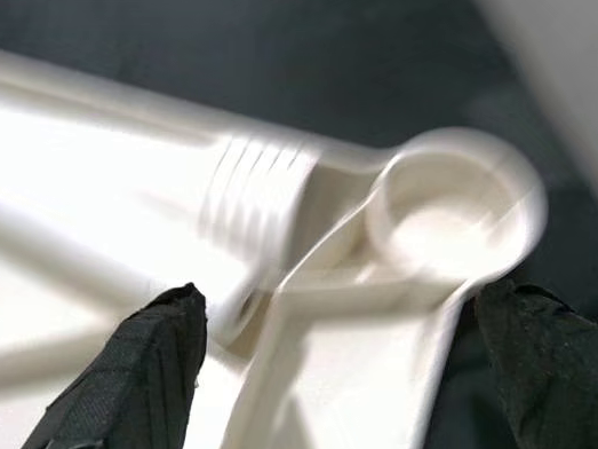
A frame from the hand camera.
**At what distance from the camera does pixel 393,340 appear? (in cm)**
Looks like 15.4 cm.

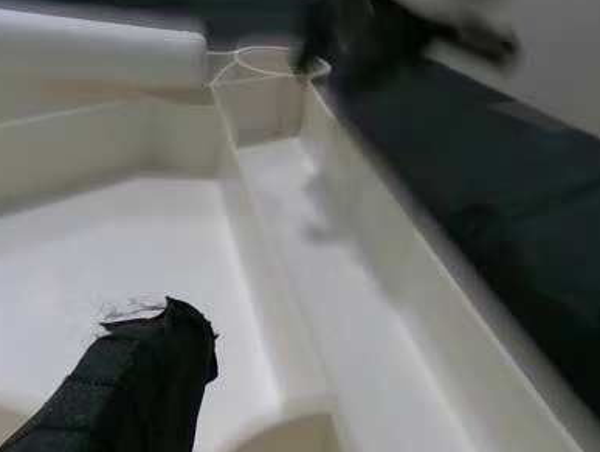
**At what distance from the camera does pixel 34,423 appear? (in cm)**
Looks like 7.1 cm.

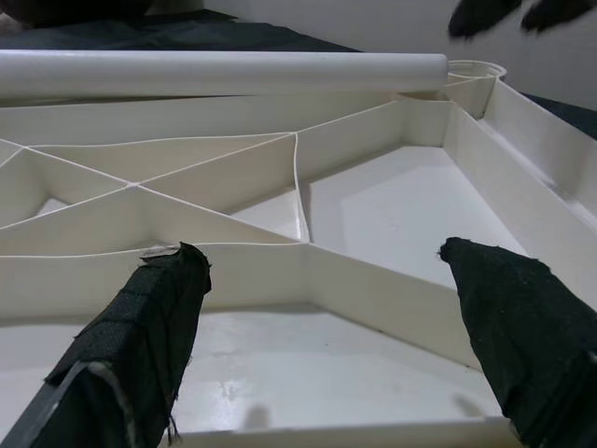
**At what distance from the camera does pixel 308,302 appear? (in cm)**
Looks like 18.6 cm.

